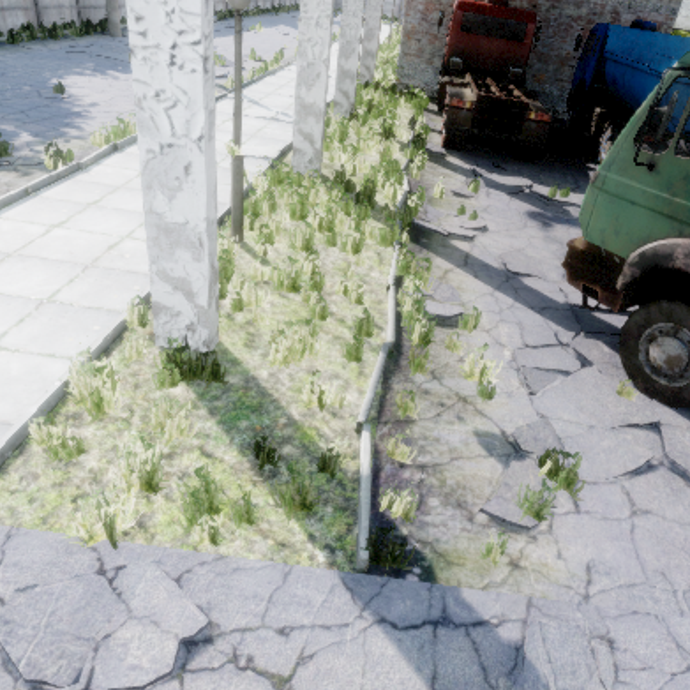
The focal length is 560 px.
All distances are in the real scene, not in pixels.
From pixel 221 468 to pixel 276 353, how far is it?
156cm

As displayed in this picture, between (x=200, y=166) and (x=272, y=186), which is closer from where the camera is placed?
(x=200, y=166)

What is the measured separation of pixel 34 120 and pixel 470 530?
13.4m

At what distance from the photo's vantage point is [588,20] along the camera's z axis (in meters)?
21.2

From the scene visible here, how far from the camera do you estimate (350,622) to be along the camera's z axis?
3.90 meters

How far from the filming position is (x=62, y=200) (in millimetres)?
9551

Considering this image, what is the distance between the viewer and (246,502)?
173 inches

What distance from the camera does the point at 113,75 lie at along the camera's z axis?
1874cm

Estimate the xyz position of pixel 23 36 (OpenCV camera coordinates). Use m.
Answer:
(-12.03, -11.75, 22.40)

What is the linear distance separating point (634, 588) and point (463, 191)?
9.72 metres

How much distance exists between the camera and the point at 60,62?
19.3 meters

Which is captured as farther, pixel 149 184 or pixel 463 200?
pixel 463 200

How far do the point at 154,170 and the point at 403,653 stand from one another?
4491 millimetres

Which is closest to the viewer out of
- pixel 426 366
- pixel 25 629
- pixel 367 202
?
pixel 25 629

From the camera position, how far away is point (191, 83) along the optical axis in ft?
16.0

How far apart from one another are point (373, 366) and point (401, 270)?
8.28ft

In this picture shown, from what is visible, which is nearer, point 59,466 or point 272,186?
point 59,466

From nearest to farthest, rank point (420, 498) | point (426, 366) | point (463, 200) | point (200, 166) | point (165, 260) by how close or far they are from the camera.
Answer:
point (420, 498)
point (200, 166)
point (165, 260)
point (426, 366)
point (463, 200)

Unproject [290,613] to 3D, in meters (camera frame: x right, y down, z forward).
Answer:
(-0.35, 1.81, 3.93)

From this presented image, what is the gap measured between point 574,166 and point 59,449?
1561cm

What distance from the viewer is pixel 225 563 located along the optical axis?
4.22 meters

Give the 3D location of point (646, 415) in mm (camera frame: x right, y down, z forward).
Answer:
(3375, 782, 6006)

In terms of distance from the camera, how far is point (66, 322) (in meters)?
6.63
